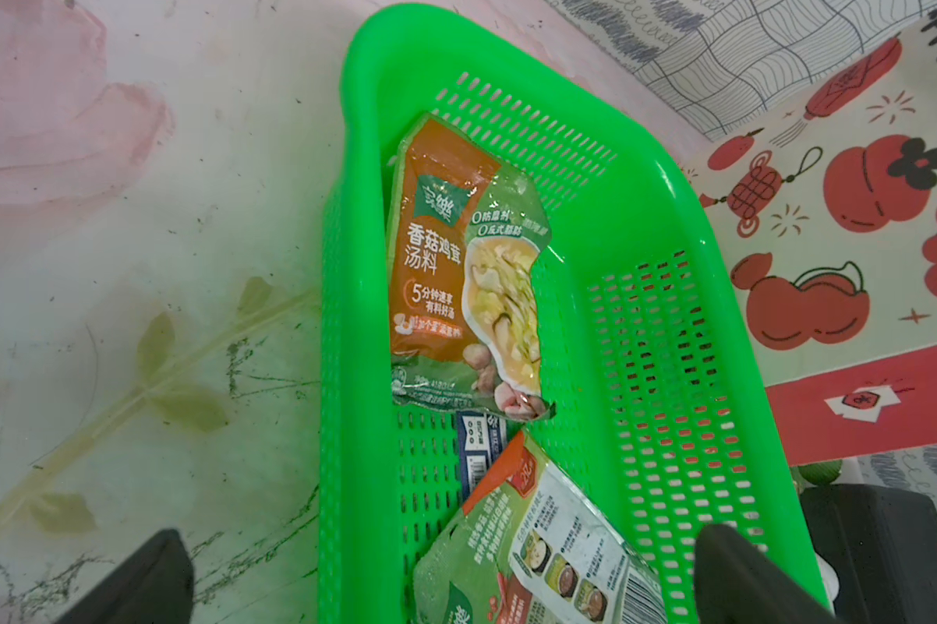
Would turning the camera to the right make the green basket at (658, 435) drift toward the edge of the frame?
no
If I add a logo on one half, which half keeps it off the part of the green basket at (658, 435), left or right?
left
